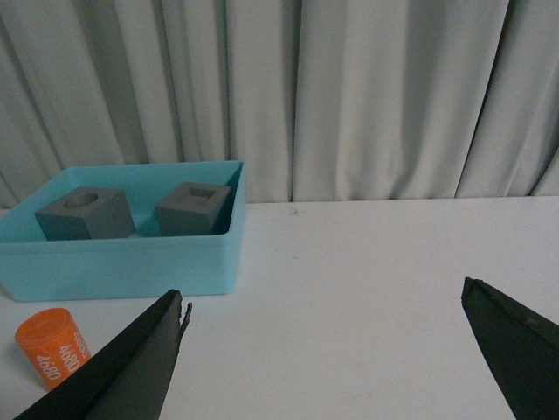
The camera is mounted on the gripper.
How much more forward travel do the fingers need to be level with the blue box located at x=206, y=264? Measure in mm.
The forward offset of the blue box from the gripper's fingertips along the approach axis is 272 mm.
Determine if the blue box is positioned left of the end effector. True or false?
True
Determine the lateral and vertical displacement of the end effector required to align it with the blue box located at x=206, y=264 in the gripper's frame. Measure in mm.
To center the blue box located at x=206, y=264 on the tool axis, the gripper moves 102 mm left and 205 mm down.
